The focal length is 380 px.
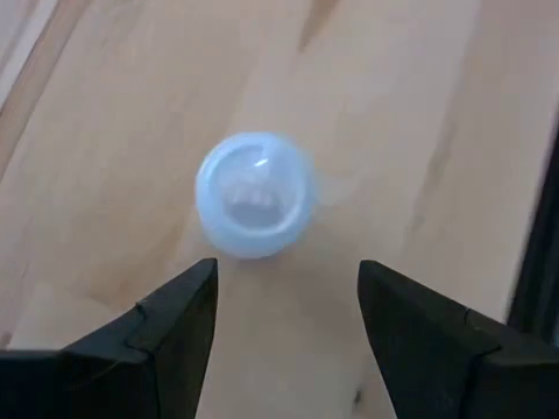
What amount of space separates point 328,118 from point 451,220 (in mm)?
76

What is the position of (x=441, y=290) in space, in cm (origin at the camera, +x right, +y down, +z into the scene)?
(7.5, 3.7, 17.7)

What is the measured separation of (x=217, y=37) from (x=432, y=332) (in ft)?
0.525

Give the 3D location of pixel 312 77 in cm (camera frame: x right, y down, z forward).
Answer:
(1.6, -6.3, 18.2)

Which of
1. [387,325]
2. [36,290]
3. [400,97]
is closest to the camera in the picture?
[387,325]

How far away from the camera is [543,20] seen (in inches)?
7.91

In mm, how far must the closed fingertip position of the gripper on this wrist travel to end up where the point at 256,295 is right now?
60

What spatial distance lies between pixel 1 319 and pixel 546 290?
24.4 cm

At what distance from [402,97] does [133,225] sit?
0.140 m

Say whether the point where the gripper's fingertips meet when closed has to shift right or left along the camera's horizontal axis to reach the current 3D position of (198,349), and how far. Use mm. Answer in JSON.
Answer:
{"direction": "left", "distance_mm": 22}

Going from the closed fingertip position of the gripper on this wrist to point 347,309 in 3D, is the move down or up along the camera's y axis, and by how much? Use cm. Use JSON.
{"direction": "down", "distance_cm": 2.5}

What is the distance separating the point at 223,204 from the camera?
0.160 metres

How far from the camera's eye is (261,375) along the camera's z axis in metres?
0.162

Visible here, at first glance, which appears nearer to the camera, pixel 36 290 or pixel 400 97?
pixel 36 290

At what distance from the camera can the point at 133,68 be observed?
0.170 m

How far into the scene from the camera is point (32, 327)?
0.497 ft

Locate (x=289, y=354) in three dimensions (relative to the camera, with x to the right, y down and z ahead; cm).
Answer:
(0.4, 6.3, 16.4)

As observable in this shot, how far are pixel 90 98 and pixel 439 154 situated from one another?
165 millimetres

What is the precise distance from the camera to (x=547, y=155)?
192 mm

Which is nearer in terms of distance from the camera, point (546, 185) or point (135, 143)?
point (135, 143)

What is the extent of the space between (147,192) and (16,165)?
0.189 feet

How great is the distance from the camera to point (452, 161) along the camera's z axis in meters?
0.186

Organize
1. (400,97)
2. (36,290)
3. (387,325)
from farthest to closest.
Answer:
(400,97)
(36,290)
(387,325)

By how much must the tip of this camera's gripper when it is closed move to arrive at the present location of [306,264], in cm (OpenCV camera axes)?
(0.8, 0.5, 6.1)

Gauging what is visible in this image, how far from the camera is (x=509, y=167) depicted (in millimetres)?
189

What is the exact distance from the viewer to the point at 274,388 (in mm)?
162

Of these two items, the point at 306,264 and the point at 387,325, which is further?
the point at 306,264
